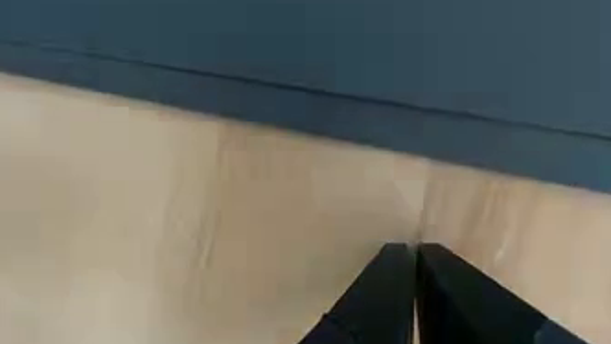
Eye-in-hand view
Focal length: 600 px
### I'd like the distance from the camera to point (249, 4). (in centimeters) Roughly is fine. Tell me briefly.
About 11 cm.

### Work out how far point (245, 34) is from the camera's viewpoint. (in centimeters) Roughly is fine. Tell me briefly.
Somewhere near 11 cm.

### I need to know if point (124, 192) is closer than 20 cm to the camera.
yes

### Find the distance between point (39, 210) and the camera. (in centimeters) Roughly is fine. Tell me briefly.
I'd estimate 11 cm.

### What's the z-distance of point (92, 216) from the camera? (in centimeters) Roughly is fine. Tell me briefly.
11 cm, roughly.

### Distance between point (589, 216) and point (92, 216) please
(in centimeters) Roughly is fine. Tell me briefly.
Approximately 9 cm.

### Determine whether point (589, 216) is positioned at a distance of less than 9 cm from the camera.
no

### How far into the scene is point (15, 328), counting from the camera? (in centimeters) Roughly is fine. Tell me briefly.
It's 11 cm away.

